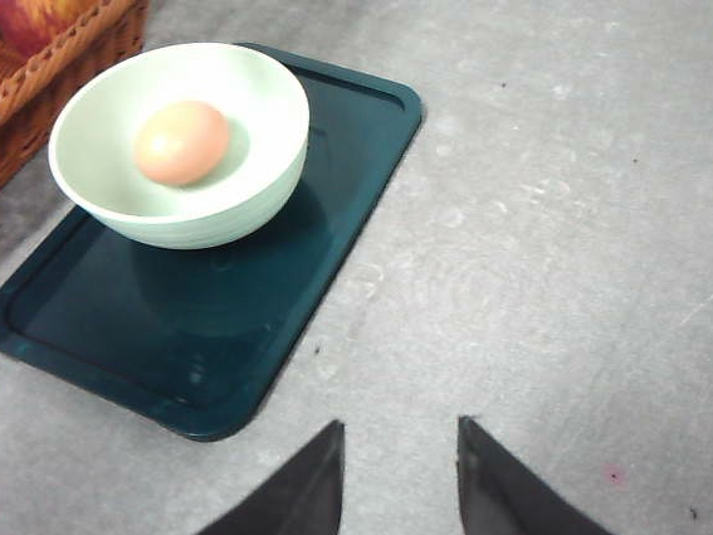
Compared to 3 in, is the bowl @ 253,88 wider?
yes

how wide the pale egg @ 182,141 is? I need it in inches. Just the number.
2

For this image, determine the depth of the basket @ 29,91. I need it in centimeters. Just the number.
32

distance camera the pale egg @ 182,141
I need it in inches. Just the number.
13

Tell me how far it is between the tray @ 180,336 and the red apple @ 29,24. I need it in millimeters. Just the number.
229

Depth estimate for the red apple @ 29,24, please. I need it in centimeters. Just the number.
35

